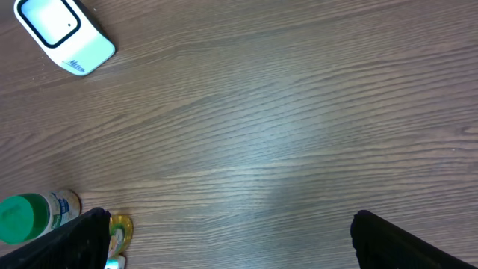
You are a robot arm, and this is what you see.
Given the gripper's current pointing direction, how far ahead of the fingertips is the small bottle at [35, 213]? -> Approx. 19 centimeters
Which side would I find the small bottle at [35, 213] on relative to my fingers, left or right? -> Left
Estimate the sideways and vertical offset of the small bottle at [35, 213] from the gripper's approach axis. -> 28 centimeters to the left, 17 centimeters down
